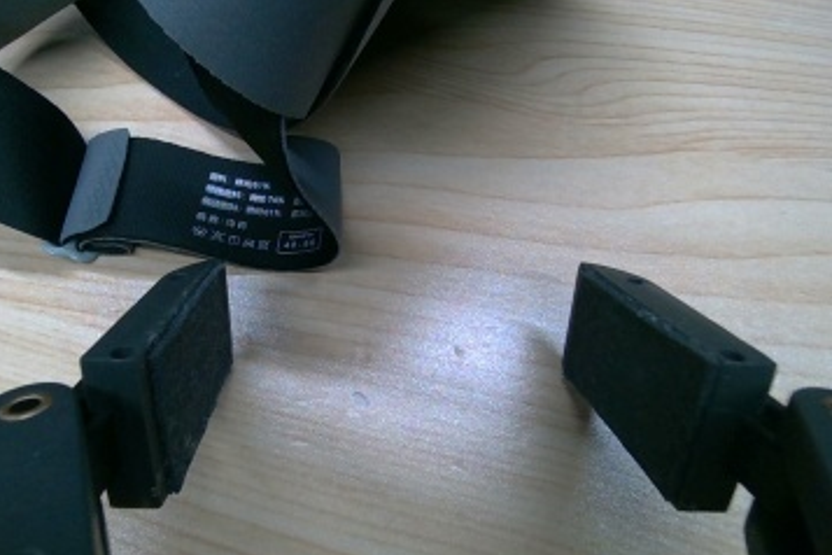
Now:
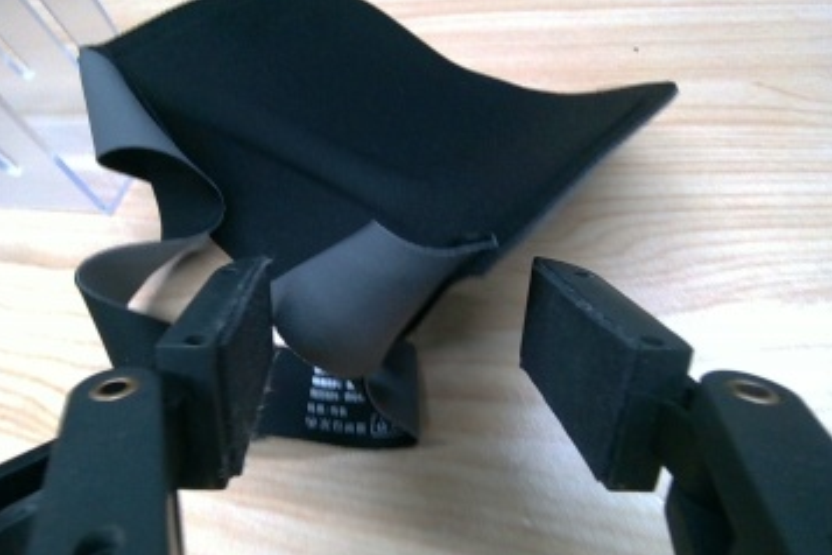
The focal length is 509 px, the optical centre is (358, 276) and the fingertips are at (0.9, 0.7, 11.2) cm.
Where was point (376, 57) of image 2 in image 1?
out of view
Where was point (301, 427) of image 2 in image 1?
[186, 236]
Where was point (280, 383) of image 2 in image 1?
[165, 184]
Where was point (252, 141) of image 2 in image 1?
out of view
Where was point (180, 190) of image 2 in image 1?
out of view
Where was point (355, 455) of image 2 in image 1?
[252, 275]
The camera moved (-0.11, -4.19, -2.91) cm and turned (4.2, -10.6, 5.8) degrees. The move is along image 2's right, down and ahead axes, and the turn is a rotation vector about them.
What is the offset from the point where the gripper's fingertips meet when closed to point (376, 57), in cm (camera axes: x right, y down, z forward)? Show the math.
Same point in image 1: out of view, so can't triangulate
Depth by eye ≈ 21.7 cm
Right of the camera = (x − centre x) × depth / focal length = (376 − 358) × 21.7 / 509 = 0.8 cm
Down from the camera = (y − centre y) × depth / focal length = (57 − 276) × 21.7 / 509 = -9.3 cm
Offset = (right, down, depth) − fingertips = (0.8, -9.3, 21.7) − (0.9, 0.7, 11.2) = (-0.1, -10.0, 10.5) cm
Between the fingers? no
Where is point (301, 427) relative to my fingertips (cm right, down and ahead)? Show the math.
Same point in image 1: (186, 236)
Lens distortion: small
Without the rotation = (186, 236) rotated by (-4.2, 10.6, -5.8) degrees = (285, 286)
Parallax in y = 286 − 427 = -141 px
Pixels from centre = 286 − 276 = 10 px
Depth = (focal length × move down − pixels from centre × move ahead) / parallax = (509 × (-4.19) − 10 × (-2.91)) / (-141) = (-2132.71 − (-29.1)) / (-141) = -2103.61 / (-141) = 14.9 cm
Right of the camera = (x − centre x) × depth / focal length = (301 − 358) × 14.9 / 509 = -1.7 cm
Down from the camera = (y − centre y) × depth / focal length = (427 − 276) × 14.9 / 509 = 4.4 cm
Offset = (right, down, depth) − fingertips = (-1.7, 4.4, 14.9) − (0.9, 0.7, 11.2) = (-2.6, 3.7, 3.7) cm
Between the fingers? no
